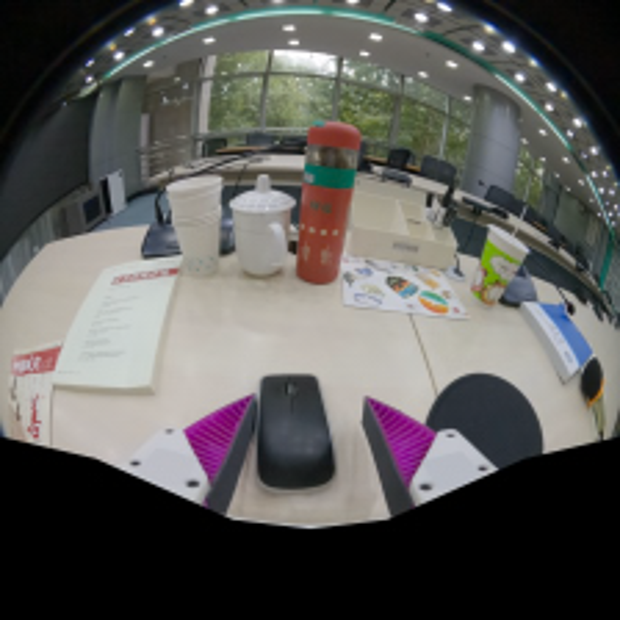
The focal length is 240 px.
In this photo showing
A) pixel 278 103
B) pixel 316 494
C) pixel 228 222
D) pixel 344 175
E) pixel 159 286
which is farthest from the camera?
pixel 278 103

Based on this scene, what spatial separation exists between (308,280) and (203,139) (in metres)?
5.006

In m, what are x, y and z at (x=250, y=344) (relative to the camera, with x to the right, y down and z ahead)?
(-0.065, 0.038, 0.256)

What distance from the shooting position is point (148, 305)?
0.266 metres

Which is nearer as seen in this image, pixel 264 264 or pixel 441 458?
pixel 441 458

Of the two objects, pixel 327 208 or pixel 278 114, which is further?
pixel 278 114

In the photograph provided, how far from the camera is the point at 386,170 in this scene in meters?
1.334

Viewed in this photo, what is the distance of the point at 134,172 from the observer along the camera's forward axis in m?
3.274

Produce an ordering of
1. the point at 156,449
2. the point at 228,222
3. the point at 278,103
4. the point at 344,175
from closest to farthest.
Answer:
1. the point at 156,449
2. the point at 344,175
3. the point at 228,222
4. the point at 278,103

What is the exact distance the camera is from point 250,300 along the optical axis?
0.312 meters

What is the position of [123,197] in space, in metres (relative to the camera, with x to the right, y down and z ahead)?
(-3.240, -1.925, 2.852)

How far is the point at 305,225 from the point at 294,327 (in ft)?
0.434

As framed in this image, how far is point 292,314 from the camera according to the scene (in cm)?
30.0

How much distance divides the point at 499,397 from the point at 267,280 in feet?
1.173

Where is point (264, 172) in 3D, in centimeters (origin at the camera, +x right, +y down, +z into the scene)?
(-28.2, -83.3, 129.9)

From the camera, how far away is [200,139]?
3.513 meters

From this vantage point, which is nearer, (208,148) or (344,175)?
(344,175)

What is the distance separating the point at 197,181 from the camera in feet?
0.896

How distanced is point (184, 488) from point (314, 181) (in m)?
0.302

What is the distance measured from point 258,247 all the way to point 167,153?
5467mm

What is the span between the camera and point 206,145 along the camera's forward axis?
135.85 inches

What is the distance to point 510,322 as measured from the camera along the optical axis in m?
0.335

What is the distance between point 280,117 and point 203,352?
5.155 metres
